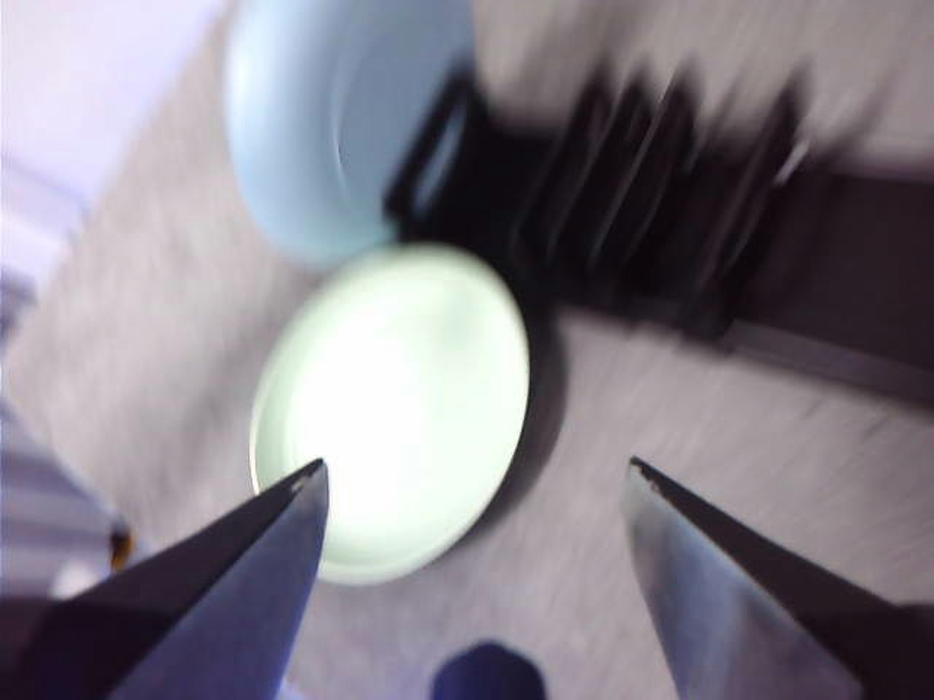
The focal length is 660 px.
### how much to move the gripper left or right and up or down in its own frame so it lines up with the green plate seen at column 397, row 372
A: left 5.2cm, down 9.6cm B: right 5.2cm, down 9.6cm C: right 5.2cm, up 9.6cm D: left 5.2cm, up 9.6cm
A

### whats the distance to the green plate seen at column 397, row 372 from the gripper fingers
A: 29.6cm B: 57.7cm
A

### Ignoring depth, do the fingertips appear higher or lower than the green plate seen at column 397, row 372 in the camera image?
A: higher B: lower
B

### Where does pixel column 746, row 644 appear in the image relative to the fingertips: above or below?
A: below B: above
A

